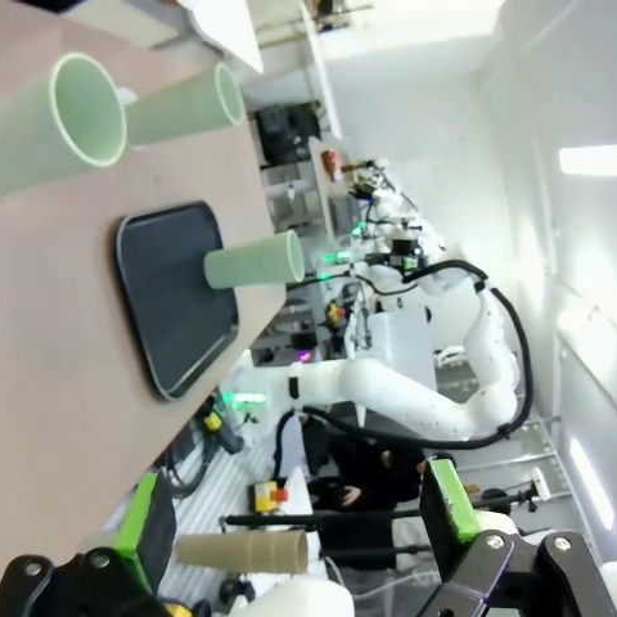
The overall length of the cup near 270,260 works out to 16.8 cm.
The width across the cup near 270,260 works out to 7.2 cm.
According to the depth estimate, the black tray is 72.0 cm from the camera.
